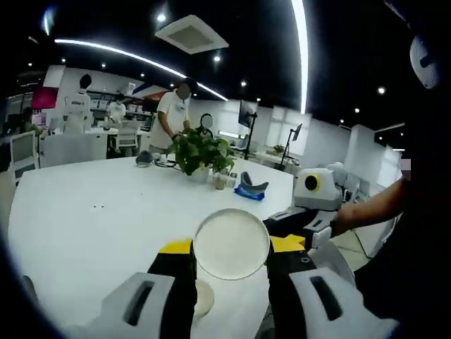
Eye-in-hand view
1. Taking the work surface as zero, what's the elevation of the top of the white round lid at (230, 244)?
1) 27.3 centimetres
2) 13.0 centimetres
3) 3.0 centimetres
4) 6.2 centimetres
1
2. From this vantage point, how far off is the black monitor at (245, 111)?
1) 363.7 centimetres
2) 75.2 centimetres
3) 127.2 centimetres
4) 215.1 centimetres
4
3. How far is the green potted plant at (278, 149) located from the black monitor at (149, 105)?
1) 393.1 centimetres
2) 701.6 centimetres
1
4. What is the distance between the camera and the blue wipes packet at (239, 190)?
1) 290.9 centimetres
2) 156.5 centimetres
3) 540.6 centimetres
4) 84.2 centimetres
4
